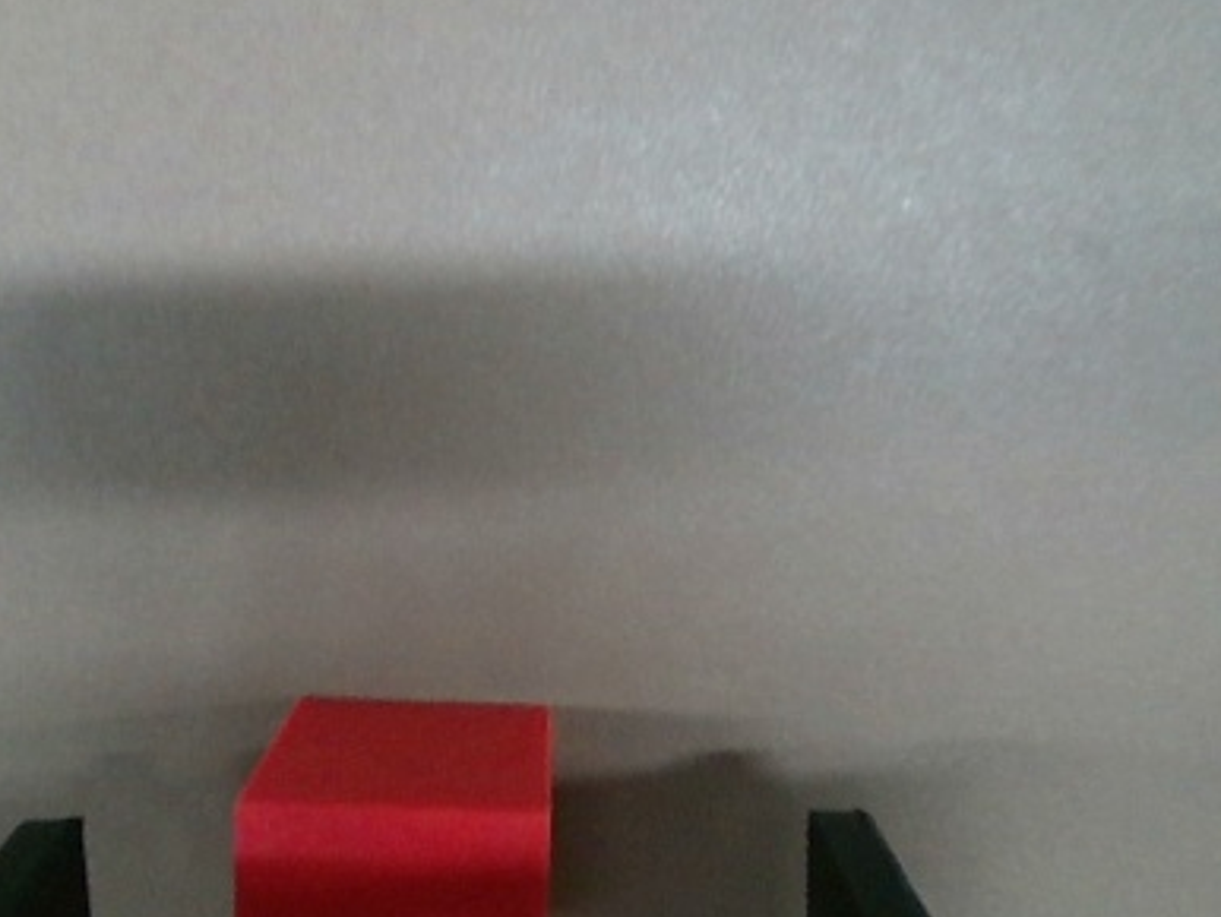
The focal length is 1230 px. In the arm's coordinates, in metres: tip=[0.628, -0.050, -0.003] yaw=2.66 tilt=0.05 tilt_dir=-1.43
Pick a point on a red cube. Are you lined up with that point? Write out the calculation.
Red cube: at (396, 893)
Going straight down, the gripper lands at: (449, 836)
Error right in the image ≈ -0.002 m
Error up in the image ≈ 0.009 m, after correcting for the viewing angle (in raw pixels, the point is below the landing spot)
Image right, in the arm's axes = (cos(yaw), sin(yaw)) = (cos(2.66), sin(2.66)) = (-0.886, 0.463)
Image up, in the arm's axes = (-sin(yaw), cos(yaw)) = (-0.463, -0.886)
Move = error right · image right + error up · image up = -0.002 · (-0.886, 0.463) + 0.009 · (-0.463, -0.886) = (-0.002, -0.009) m
Goal = tip + move = (0.628, -0.050) + (-0.002, -0.009) = (0.626, -0.059) m
Length of the move = √((-0.002)² + (-0.009)²) = 0.009 m
Lined up (within 0.02 m)? 0.009 < 0.02, so yes
